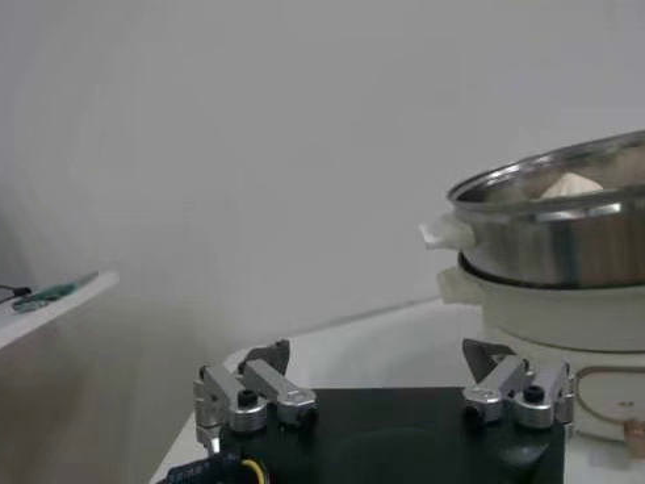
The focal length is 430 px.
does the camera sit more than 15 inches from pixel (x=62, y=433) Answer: yes
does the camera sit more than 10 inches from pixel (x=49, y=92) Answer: yes
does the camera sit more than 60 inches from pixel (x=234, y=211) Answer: no
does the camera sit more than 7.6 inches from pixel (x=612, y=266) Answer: yes
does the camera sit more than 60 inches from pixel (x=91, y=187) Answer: no
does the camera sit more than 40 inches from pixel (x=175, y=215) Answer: no
